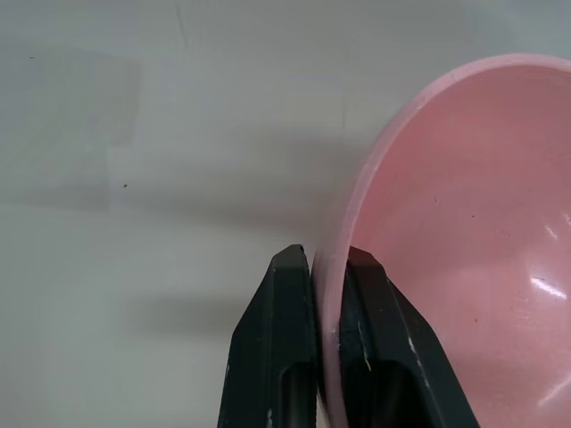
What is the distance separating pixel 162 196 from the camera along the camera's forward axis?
14.5cm

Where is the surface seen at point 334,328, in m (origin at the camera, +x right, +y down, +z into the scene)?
(0.010, 0.022, 0.067)

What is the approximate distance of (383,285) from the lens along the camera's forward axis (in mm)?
69

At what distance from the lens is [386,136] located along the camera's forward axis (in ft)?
0.233

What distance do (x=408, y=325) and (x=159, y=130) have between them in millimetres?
126

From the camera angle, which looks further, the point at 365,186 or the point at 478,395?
the point at 478,395

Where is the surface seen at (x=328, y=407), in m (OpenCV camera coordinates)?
(0.009, 0.035, 0.063)

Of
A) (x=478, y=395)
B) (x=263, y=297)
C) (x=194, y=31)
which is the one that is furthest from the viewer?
(x=194, y=31)

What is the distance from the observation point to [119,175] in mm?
141

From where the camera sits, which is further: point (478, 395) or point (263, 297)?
point (478, 395)

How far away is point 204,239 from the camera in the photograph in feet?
0.477

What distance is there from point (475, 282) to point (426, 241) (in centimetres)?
2.8

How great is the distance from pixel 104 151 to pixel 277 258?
102 millimetres

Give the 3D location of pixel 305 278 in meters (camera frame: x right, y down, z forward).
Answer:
(0.005, 0.013, 0.071)

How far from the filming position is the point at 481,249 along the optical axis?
5.04 inches

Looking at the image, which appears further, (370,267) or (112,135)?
(112,135)

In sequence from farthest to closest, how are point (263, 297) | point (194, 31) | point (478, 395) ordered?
point (194, 31) > point (478, 395) > point (263, 297)

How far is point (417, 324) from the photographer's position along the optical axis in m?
0.064

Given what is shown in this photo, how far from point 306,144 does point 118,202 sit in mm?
85

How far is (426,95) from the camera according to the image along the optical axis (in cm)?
7.2

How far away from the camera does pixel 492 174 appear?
0.410 ft

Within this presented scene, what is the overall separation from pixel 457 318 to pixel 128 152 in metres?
0.142

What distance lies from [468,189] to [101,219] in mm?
138
